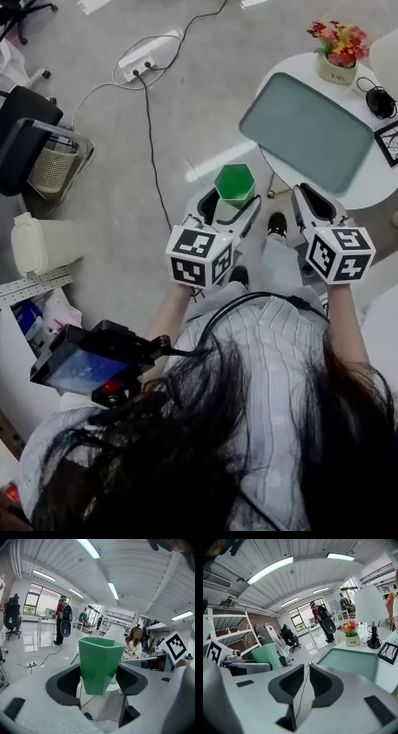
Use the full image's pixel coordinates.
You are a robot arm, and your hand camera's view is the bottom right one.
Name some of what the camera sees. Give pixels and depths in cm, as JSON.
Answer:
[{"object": "grey-green tray", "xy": [352, 662], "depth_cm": 23.3}]

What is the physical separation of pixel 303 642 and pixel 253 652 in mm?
2957

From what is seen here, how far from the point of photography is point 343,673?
0.057 meters

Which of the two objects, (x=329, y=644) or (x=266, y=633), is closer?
(x=329, y=644)

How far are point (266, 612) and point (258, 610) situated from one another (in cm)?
65.9

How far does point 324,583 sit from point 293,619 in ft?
10.796

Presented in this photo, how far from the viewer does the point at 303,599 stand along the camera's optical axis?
13.430 ft

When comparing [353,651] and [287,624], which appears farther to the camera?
[287,624]

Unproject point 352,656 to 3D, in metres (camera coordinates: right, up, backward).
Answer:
(0.319, -0.128, -0.260)

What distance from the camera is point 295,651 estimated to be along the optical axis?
254.5 centimetres

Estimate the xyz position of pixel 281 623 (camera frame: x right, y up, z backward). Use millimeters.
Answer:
(-1569, 1030, -4537)

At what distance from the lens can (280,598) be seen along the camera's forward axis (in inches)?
111.66

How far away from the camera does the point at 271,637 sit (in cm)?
214.2

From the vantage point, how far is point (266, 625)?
2.206m

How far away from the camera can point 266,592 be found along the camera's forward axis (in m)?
1.980

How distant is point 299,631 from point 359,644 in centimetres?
435.9

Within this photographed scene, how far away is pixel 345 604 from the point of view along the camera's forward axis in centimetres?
369.9

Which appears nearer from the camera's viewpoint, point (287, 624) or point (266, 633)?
point (266, 633)
